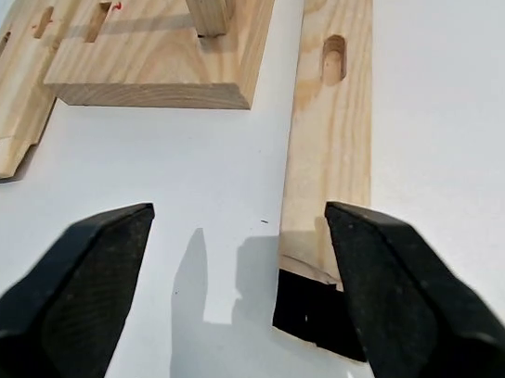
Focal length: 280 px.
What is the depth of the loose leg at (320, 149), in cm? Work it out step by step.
True span ≈ 3.5 cm
Edge pixels: (289, 146), (369, 154)
Span in pixels = √((369 − 289)² + (154 − 146)²) = 80 px
Depth = focal length × true span / span in pixels = 280 × 3.5 / 80 = 12.2 cm
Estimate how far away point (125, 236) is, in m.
0.081
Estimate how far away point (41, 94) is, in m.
0.203
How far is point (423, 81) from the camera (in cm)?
14.7
